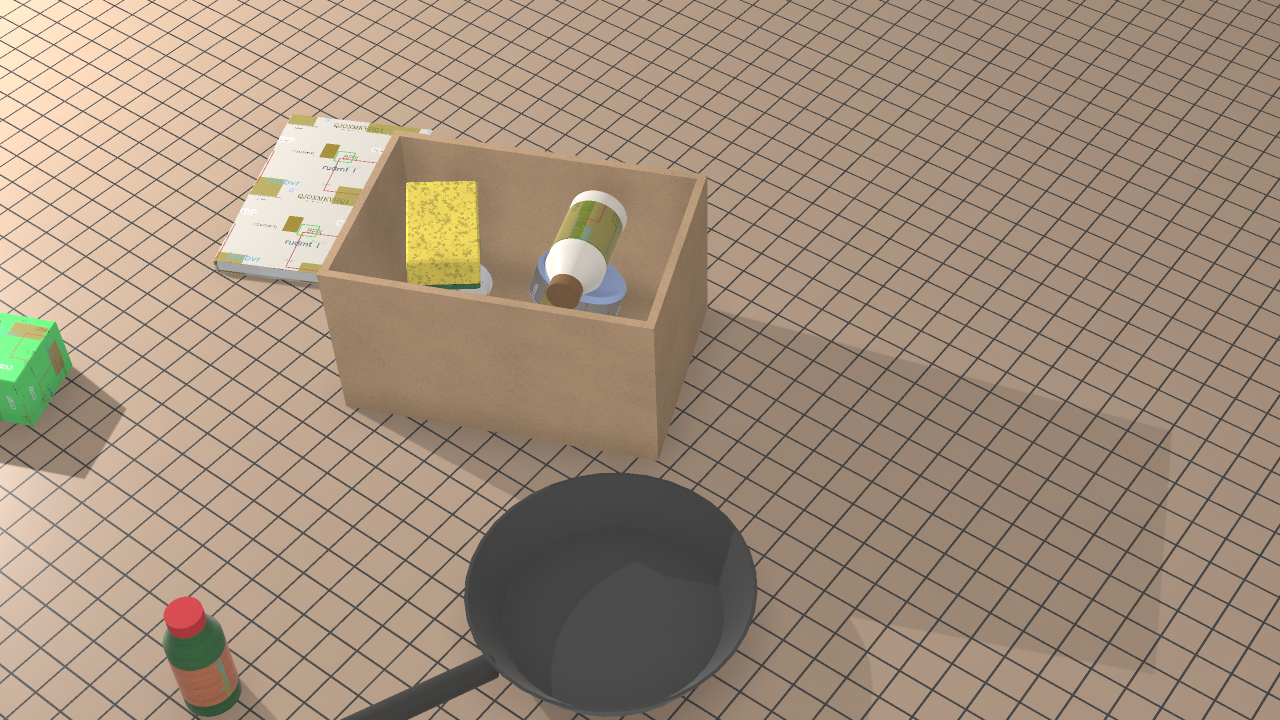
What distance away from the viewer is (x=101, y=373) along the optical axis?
170.3 cm

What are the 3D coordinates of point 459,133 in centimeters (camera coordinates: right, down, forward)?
(-19.5, -24.5, 193.2)

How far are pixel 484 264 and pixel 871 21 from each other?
1.922 ft

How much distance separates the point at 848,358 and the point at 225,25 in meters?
0.877

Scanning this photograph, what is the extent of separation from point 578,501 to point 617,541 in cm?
4.8

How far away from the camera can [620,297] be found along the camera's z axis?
63.66 inches

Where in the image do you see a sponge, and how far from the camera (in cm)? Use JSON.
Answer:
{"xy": [443, 234], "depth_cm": 159.5}

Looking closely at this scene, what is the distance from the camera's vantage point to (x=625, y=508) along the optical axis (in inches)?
60.90

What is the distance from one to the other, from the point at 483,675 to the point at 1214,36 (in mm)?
1153

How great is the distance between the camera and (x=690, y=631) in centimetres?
147.5

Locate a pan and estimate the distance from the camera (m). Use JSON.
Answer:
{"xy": [599, 599], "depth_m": 1.500}

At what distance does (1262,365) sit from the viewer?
1.664 m

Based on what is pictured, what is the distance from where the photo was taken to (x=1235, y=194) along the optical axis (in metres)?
1.827

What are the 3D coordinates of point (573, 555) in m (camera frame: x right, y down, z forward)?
(-0.057, 0.168, 1.532)

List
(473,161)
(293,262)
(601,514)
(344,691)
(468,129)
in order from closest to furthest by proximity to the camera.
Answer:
(344,691)
(601,514)
(473,161)
(293,262)
(468,129)

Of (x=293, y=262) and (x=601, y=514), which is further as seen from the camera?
(x=293, y=262)

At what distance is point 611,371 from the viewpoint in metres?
1.535

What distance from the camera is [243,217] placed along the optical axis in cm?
182.6

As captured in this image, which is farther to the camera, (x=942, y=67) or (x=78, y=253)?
(x=942, y=67)
